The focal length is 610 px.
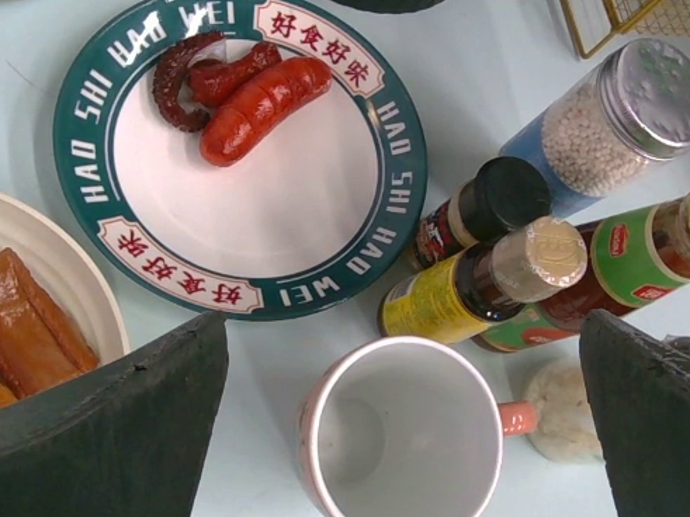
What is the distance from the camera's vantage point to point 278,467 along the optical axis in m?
0.319

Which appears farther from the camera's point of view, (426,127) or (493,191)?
(426,127)

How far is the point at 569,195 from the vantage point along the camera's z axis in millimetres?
309

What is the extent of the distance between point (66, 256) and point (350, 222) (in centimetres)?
14.7

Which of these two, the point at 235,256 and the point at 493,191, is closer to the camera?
the point at 493,191

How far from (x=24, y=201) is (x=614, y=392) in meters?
0.301

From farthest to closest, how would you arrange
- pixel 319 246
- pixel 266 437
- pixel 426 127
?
1. pixel 426 127
2. pixel 319 246
3. pixel 266 437

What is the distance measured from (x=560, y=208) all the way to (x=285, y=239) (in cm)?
15.4

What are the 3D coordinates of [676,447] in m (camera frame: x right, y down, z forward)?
(0.053, 0.030, 0.091)

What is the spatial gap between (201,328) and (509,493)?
27.6 centimetres

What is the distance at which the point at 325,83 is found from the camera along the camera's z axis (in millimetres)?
364

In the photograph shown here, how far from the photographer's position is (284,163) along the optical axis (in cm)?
35.7

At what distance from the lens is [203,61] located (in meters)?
0.344

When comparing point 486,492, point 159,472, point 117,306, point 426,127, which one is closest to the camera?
point 159,472

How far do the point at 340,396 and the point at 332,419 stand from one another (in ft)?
0.042

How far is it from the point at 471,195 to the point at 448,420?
4.09 inches

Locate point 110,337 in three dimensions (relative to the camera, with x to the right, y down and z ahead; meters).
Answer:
(-0.109, 0.037, 0.296)

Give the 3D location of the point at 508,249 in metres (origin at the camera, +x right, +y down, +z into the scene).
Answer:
(0.062, -0.004, 0.226)

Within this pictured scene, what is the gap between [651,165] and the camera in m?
0.270

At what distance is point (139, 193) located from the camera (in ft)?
1.081

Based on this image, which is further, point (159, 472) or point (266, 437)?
point (266, 437)

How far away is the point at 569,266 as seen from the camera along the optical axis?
217mm

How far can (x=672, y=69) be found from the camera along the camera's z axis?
266 millimetres
